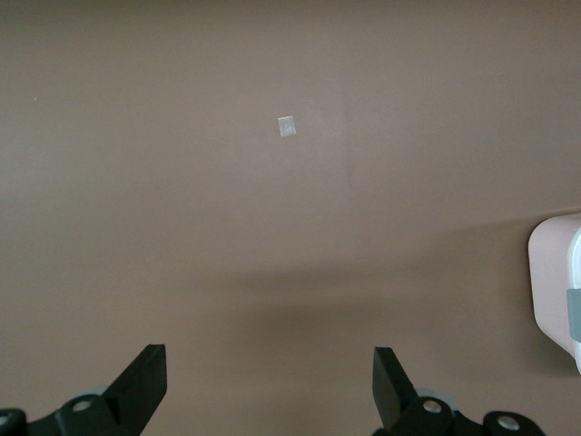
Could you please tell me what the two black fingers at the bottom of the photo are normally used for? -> Gripping and holding objects
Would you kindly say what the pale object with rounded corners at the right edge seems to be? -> It looks like a whitish plastic box or container with a grey-blue tab on its side, only partly in view.
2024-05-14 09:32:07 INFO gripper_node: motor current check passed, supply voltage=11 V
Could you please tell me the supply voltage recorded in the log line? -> 11 V
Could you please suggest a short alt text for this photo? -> Gripper above a mostly bare brown surface
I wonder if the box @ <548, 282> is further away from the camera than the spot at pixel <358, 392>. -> No
